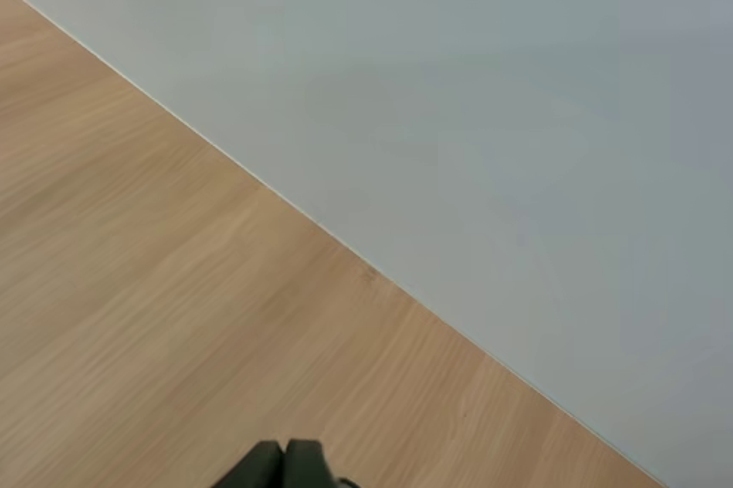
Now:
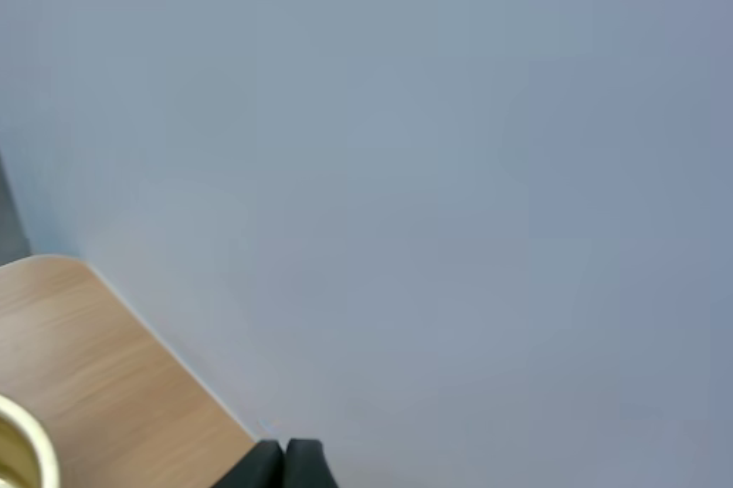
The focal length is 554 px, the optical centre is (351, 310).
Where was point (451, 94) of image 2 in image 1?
out of view
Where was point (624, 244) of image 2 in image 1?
out of view
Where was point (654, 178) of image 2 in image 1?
out of view
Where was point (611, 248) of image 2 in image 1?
out of view
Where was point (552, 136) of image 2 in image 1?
out of view
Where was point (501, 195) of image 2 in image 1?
out of view
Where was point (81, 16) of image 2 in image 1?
out of view
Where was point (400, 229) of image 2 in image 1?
out of view
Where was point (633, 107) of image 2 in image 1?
out of view
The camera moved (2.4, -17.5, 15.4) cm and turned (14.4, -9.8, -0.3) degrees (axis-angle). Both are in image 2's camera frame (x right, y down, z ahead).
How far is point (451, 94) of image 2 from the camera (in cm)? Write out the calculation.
Match in image 1: out of view, so can't triangulate
Estimated depth ~ 20.3 cm
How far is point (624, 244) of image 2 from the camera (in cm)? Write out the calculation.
Match in image 1: out of view, so can't triangulate
Estimated depth ~ 18.1 cm
